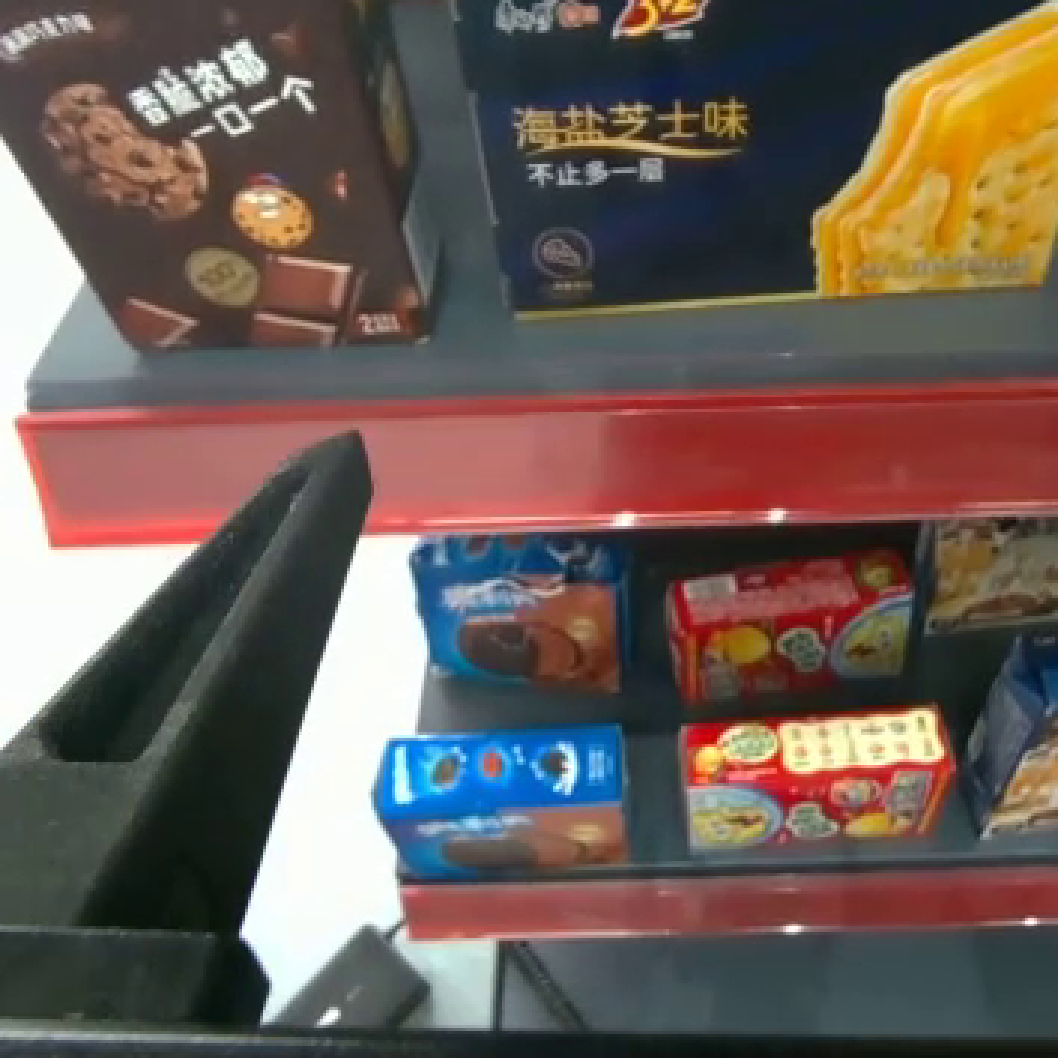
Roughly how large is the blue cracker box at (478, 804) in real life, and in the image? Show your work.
True span: about 13.0 cm
Opposite edges: (378, 811), (623, 796)
Span in the image = sqrt((623 - 378)^2 + (811 - 796)^2) = 245 px
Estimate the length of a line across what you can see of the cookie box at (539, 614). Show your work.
True span: about 12.9 cm
Opposite edges: (422, 614), (623, 614)
Span in the image = 623 - 422 = 201 px
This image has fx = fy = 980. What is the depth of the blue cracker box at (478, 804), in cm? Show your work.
Distance = focal length * true span / span in the image = 980 * 13.0 / 245 = 52.0 cm
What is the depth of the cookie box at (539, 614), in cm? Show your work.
Distance = focal length * true span / span in the image = 980 * 12.9 / 201 = 62.9 cm
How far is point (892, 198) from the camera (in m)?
0.26
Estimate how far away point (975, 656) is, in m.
0.66
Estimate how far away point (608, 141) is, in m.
0.24
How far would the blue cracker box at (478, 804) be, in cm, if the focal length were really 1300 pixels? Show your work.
Distance = focal length * true span / span in the image = 1300 * 13.0 / 245 = 69.0 cm
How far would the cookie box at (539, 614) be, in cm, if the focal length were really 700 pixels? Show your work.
Distance = focal length * true span / span in the image = 700 * 12.9 / 201 = 44.9 cm
